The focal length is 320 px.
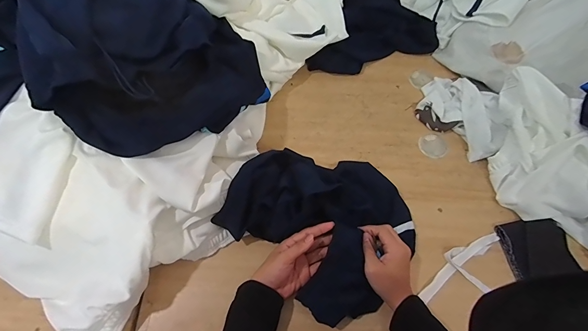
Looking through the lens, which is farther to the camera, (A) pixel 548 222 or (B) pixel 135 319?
(A) pixel 548 222

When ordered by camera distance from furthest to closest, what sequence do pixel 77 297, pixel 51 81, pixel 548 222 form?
1. pixel 548 222
2. pixel 77 297
3. pixel 51 81

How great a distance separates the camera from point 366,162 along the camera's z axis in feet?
2.400

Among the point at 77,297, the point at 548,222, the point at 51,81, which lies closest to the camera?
the point at 51,81

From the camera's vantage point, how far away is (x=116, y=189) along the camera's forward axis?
1.798ft

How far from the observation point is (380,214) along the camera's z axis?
65.1cm

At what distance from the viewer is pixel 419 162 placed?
754mm

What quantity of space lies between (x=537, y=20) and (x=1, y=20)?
1.084 metres

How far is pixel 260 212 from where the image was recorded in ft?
1.973

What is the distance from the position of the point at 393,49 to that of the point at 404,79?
9.2cm

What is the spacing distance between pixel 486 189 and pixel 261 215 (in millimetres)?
512

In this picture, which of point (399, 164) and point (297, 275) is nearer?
point (297, 275)

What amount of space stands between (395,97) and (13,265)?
87.8 cm

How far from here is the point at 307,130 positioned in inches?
30.63

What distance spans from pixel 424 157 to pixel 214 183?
1.597ft

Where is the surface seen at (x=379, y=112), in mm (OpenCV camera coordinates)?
(214, -132, 804)

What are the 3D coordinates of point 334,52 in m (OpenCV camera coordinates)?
(0.107, -0.294, 0.841)

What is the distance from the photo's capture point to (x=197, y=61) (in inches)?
22.68

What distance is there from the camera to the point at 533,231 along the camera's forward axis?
0.665 m

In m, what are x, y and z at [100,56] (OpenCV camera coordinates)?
(-0.320, -0.179, 0.532)

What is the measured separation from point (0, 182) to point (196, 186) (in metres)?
0.324

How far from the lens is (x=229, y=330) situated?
52.8 cm
